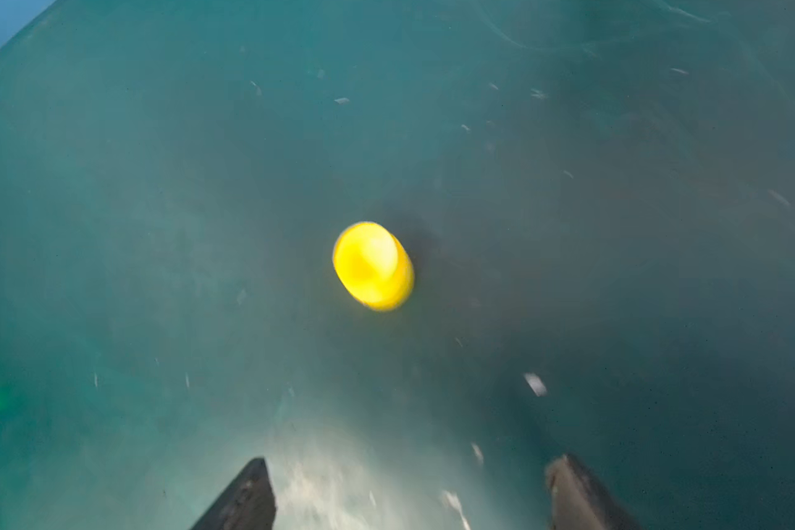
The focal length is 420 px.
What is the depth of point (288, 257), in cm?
23.5
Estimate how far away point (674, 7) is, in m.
0.235
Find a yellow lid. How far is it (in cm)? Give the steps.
Pixel: (372, 265)
Endpoints: (348, 227), (398, 307)
Apparent size = sqrt((398 - 348)^2 + (307 - 227)^2) = 94 px
Actual size ≈ 4.3 cm
Distance from the camera = focal length * actual size / apparent size = 420 * 4.3 / 94 = 19.2 cm
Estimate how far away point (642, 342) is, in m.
0.184
